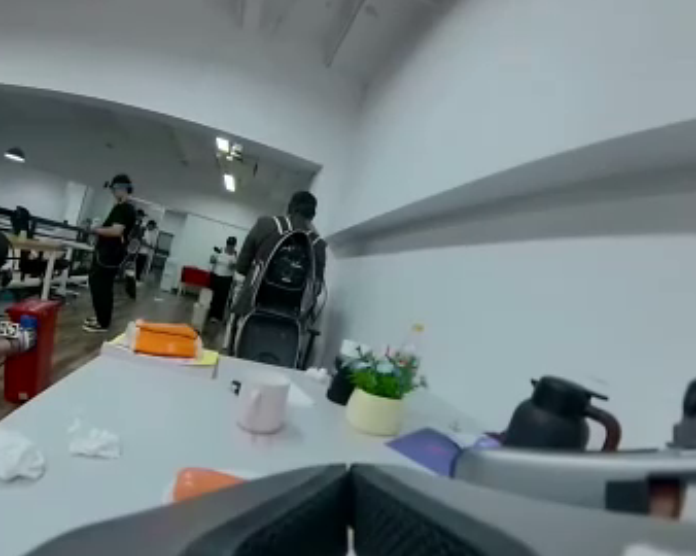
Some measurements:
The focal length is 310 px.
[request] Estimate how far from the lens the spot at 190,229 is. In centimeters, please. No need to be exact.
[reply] 419 cm.
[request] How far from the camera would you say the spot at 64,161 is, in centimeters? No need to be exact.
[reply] 356 cm.
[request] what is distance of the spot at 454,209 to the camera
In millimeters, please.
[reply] 1235 mm.
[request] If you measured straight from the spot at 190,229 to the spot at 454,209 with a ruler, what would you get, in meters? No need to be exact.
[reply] 4.02 m.
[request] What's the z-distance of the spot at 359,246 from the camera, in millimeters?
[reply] 2198 mm.
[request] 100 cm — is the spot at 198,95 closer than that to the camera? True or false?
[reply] False.
